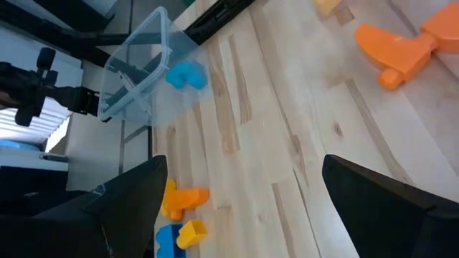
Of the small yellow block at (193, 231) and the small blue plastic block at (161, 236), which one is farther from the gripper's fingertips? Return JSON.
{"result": "small blue plastic block"}

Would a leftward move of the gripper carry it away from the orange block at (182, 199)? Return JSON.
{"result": false}

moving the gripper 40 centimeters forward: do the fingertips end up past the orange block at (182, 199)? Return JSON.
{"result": true}

